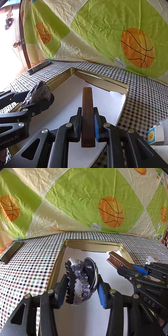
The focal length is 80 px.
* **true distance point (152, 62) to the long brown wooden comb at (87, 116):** 331mm
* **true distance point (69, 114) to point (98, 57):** 294mm
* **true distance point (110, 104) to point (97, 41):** 260mm
